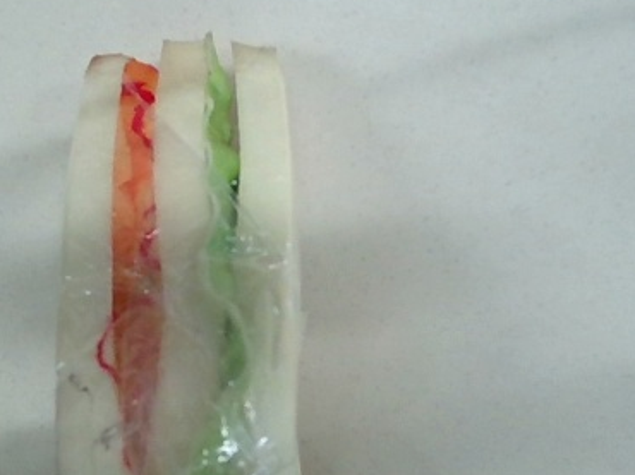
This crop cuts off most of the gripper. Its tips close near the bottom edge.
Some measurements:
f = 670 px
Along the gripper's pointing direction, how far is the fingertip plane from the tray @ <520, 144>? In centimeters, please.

3.0 centimeters from the fingertips.

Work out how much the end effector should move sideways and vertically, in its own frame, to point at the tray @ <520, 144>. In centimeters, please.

Shift 8.7 centimeters to the right and 7.9 centimeters up.

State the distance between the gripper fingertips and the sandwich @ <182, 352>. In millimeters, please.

64 millimeters, roughly.

